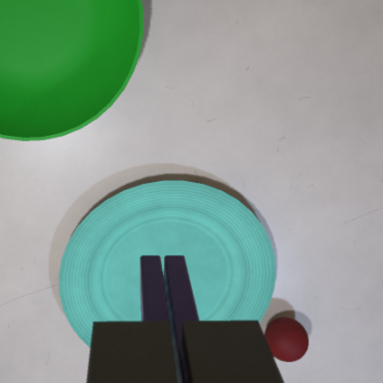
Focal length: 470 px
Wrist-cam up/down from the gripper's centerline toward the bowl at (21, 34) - up
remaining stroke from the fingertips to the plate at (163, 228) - 28 cm
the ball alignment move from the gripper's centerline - right: 14 cm, down: 22 cm
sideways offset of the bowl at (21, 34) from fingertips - left: 10 cm
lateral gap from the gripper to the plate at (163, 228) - right: 2 cm
